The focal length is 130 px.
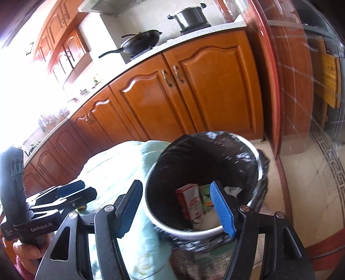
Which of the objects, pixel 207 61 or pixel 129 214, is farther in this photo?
pixel 207 61

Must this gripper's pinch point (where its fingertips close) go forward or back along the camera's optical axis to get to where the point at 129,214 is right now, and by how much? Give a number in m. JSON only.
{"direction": "back", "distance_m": 0.049}

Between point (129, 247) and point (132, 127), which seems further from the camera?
point (132, 127)

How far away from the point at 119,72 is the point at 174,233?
88.0 centimetres

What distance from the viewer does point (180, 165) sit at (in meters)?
0.286

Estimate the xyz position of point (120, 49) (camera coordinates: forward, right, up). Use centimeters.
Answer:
(74.3, -41.3, 74.7)

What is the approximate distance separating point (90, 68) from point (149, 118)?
130.1 centimetres

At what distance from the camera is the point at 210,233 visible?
12.5 cm

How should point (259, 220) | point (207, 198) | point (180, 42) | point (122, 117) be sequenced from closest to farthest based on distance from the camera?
point (259, 220) → point (207, 198) → point (180, 42) → point (122, 117)

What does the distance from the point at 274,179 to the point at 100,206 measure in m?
0.813

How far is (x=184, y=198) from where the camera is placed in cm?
29.0

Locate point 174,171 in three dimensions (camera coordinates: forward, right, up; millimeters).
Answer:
(282, -2, -50)

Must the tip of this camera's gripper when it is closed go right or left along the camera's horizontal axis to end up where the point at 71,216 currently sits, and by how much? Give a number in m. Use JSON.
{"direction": "left", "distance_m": 0.066}

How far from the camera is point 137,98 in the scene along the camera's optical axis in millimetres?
824

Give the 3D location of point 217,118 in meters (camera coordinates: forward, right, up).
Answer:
(0.783, 0.260, 0.180)

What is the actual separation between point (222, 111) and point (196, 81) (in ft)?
0.774

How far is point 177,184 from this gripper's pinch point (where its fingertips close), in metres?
0.175

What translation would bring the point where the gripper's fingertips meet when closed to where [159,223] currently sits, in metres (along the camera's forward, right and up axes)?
(0.033, -0.022, -0.068)

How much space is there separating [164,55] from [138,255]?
0.794 metres

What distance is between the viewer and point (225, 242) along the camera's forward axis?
116mm

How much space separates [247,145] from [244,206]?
0.498 feet

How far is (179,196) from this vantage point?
0.963 feet

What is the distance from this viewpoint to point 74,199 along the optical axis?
0.125 meters

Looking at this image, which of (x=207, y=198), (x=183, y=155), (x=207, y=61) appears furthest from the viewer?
(x=207, y=61)

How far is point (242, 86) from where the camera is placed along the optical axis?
0.597 metres

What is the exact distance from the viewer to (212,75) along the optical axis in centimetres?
60.5

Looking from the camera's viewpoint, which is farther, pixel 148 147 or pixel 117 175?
pixel 148 147
